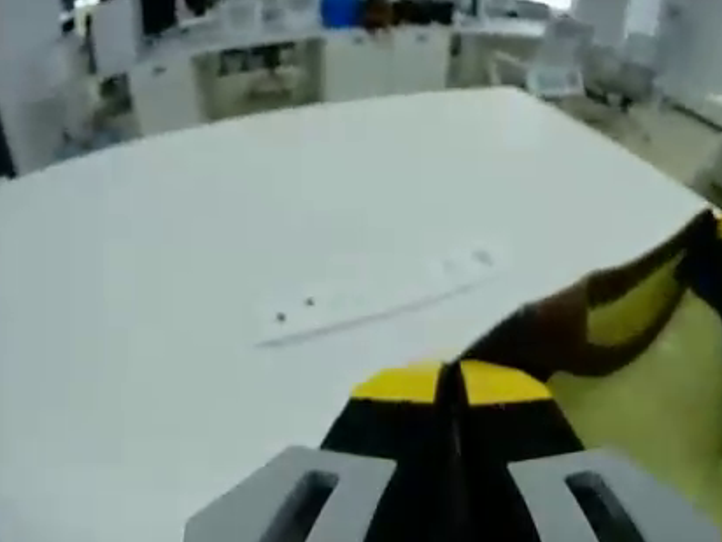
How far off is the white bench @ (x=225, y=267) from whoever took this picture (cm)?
42.0 centimeters

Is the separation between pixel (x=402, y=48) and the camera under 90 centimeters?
no

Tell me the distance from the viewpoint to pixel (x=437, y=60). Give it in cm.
197.2 centimeters

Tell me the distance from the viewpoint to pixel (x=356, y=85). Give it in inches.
77.7 inches

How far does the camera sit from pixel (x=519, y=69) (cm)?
168.2 centimeters

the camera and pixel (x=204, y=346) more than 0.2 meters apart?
yes

